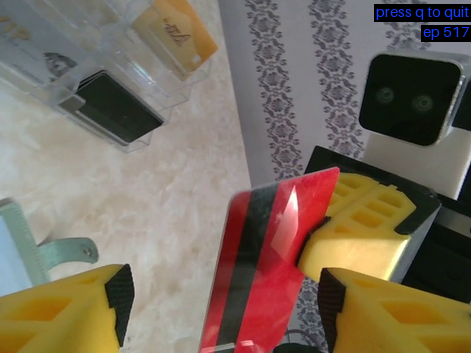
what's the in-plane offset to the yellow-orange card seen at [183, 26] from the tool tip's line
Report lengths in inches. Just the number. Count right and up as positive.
[-1.6, +2.7]

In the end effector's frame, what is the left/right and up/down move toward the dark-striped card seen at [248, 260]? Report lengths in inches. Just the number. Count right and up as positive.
[+0.3, +0.3]

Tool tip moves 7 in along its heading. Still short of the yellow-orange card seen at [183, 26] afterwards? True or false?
True.

